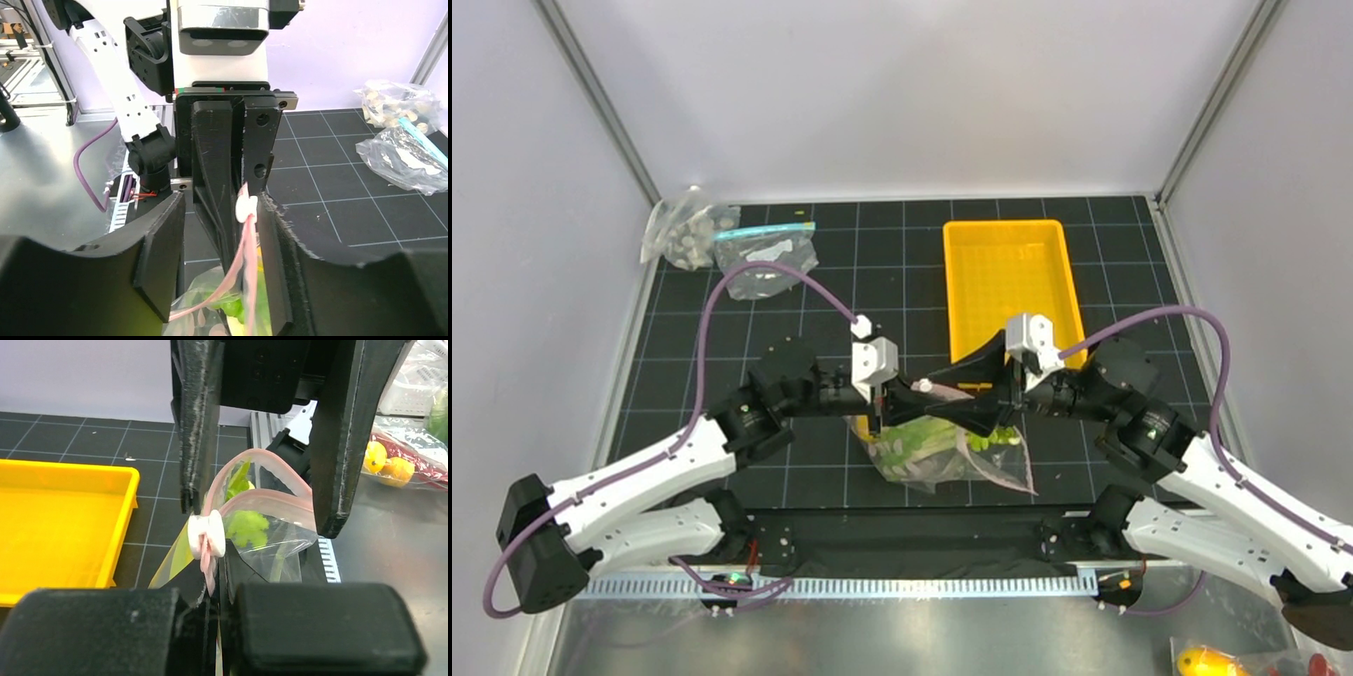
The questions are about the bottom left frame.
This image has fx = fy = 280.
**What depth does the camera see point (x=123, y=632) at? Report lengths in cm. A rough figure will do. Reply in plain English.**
About 3 cm.

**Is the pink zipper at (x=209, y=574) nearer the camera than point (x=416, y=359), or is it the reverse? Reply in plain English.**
The closer one is the pink zipper at (x=209, y=574).

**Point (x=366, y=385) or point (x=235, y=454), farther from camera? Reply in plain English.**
That would be point (x=235, y=454).

